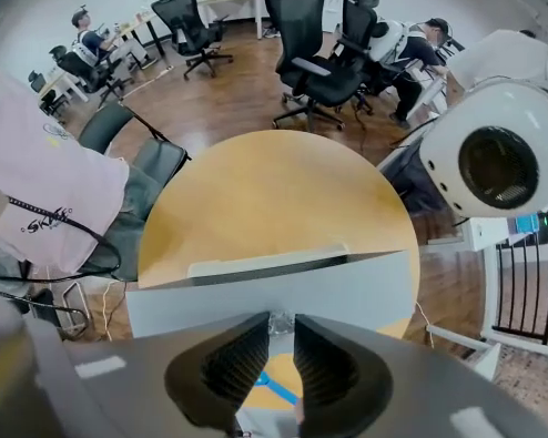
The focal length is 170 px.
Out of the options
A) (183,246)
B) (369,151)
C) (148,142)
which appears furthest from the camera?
(369,151)

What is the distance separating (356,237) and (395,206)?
0.23 metres

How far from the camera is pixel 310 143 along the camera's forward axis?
24.67 inches

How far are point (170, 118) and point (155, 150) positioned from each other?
40.62 inches

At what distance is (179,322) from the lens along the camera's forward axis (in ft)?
0.39

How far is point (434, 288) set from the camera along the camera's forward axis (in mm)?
1121

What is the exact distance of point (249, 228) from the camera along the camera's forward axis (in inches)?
20.70

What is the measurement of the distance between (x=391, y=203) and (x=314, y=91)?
1082 millimetres

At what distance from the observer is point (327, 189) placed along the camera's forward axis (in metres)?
0.57

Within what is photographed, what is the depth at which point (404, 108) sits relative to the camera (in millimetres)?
1520

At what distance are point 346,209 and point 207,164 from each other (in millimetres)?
518

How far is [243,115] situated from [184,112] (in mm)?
722

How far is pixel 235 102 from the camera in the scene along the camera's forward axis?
168.4 centimetres

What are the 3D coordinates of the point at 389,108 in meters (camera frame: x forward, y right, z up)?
(1.757, 1.505, 1.532)

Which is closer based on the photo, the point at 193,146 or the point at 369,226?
the point at 369,226

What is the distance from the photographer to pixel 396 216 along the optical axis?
54.7 centimetres

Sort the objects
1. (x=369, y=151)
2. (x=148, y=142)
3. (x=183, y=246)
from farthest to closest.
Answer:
1. (x=369, y=151)
2. (x=148, y=142)
3. (x=183, y=246)

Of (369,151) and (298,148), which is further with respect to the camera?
(369,151)

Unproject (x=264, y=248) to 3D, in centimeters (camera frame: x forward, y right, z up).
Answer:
(50.6, -3.0, -9.1)

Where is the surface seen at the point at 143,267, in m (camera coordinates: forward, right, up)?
(0.477, -0.441, -0.153)

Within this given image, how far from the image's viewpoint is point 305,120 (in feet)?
5.10

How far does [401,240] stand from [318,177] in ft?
1.27
